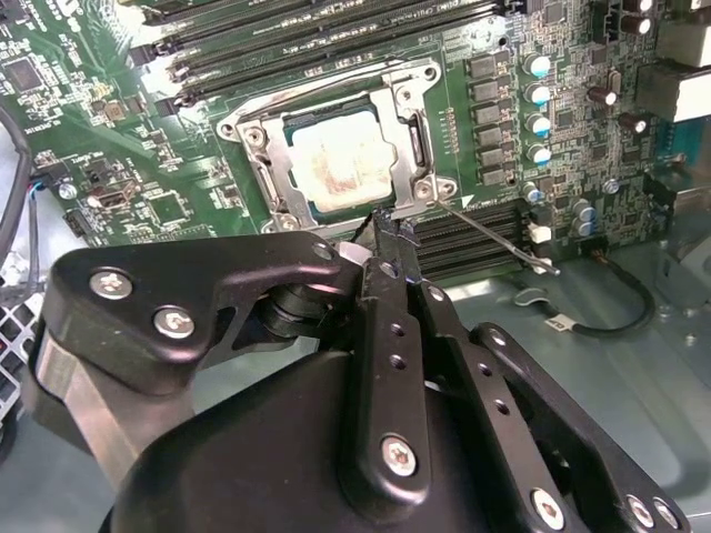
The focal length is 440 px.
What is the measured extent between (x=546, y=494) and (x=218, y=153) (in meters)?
0.190

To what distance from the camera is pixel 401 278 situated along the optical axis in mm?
122

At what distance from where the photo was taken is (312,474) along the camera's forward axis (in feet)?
0.202

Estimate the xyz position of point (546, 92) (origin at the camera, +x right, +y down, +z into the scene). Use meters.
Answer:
(0.083, -0.074, 0.188)

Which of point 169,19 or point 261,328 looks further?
point 169,19

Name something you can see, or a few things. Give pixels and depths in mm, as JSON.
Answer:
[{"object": "cpu cover", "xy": [268, 167], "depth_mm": 206}, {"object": "thin metal lever", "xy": [493, 235], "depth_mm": 232}]

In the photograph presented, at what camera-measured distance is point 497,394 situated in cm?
8.5

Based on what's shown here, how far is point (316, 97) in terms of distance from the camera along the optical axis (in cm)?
19.1

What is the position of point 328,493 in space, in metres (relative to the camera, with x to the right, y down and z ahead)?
(-0.003, 0.031, 0.060)

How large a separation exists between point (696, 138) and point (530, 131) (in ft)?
0.241

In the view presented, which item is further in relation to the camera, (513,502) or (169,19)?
(169,19)

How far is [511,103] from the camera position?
0.650 feet

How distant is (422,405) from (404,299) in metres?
0.041

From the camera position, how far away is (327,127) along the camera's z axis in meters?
0.194

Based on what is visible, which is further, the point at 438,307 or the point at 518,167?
the point at 518,167

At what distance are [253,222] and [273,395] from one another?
16.8cm

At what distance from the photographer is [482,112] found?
193 millimetres

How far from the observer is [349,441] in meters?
0.065
